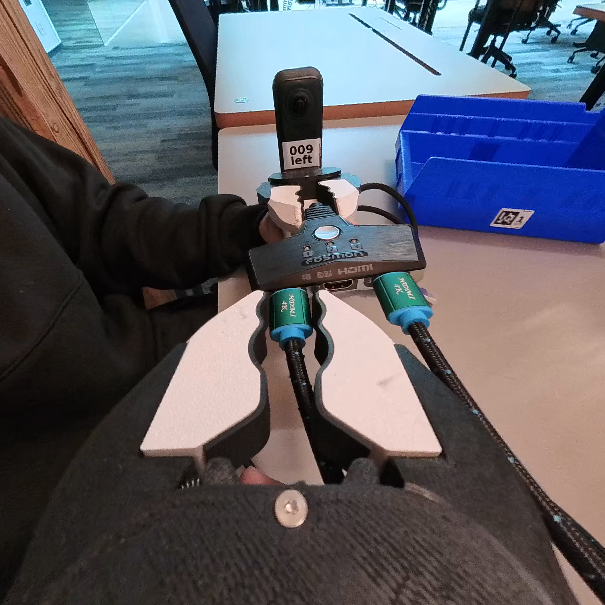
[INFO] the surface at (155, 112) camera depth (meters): 2.571
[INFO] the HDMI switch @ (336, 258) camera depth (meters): 0.148
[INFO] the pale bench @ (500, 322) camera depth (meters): 0.329
